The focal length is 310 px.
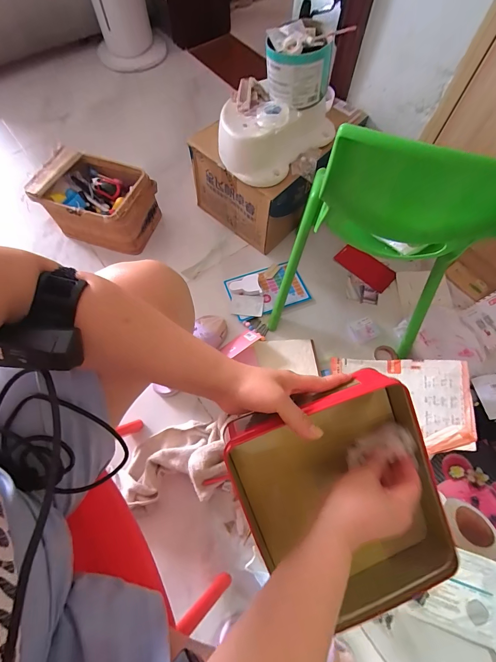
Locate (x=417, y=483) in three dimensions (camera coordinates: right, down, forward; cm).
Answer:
(17.0, 15.3, 30.8)

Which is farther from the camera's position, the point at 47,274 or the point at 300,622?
the point at 47,274

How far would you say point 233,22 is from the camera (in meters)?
1.580

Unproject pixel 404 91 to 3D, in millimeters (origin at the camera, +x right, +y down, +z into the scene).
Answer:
(388, -593, 761)

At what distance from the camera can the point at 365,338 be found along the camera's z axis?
77.4 centimetres

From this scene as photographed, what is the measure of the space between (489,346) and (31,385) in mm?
954

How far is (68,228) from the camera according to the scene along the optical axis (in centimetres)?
87.3

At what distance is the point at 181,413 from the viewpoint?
71.9 centimetres

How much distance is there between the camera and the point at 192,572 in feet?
1.931

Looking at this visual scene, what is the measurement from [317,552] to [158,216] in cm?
92.2

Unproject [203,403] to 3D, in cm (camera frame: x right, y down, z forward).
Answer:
(-10.7, 17.3, 73.4)

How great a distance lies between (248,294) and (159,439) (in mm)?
423

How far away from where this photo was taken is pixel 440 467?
0.680 metres

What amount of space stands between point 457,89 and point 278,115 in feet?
1.248

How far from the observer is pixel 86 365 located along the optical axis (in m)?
0.283

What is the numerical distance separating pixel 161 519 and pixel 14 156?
142.7cm

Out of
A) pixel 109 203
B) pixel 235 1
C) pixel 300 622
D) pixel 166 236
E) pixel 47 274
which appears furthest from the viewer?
pixel 235 1

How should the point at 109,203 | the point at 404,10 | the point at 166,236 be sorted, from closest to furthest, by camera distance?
1. the point at 404,10
2. the point at 109,203
3. the point at 166,236

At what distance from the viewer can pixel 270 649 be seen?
217 millimetres

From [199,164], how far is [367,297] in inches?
22.91

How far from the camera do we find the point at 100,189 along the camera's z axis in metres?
0.843

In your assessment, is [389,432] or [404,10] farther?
[404,10]

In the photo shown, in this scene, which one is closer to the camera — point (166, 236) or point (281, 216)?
point (281, 216)
